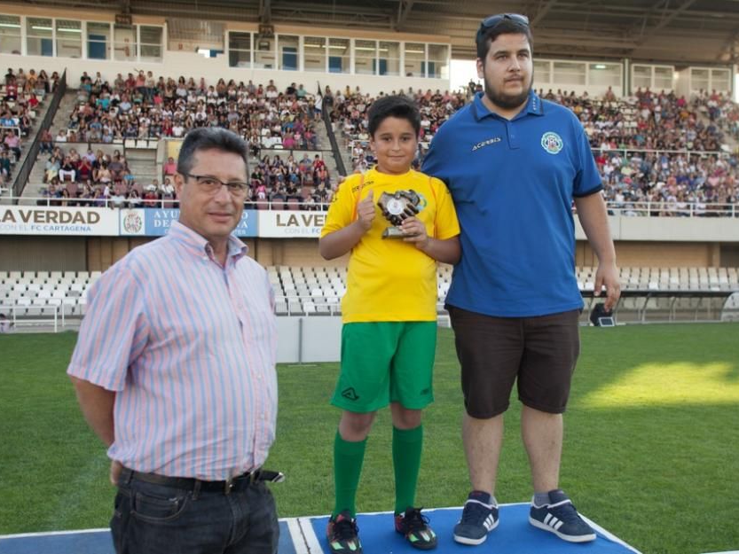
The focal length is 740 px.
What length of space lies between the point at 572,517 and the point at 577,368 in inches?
308

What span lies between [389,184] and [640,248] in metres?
27.5

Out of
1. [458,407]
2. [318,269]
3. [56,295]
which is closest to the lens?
[458,407]

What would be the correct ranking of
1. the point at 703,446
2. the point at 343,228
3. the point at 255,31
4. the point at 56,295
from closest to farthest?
the point at 343,228 → the point at 703,446 → the point at 56,295 → the point at 255,31

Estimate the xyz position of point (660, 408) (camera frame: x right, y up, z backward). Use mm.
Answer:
(3058, -1380, -7709)

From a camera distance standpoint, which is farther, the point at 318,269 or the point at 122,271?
the point at 318,269

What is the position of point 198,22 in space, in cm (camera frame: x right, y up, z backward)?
(-714, 1063, -3130)

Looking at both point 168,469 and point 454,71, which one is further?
point 454,71

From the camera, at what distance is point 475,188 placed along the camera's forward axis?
3.21 metres

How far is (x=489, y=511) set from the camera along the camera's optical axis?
10.9 feet

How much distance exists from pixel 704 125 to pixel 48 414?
33840 millimetres

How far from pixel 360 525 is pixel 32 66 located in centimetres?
3092

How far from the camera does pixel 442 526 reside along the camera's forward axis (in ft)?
11.3

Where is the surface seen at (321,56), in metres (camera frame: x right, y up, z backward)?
(-2.05, 9.48, -31.98)

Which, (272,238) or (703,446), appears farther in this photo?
(272,238)

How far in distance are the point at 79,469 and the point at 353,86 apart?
91.7ft

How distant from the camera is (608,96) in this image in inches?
1352

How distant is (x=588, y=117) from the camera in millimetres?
32460

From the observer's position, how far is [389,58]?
3252 centimetres

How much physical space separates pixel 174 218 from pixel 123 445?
1965cm

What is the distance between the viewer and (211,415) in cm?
212

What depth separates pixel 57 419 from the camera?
737 cm

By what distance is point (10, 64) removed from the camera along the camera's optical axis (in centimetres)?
2956
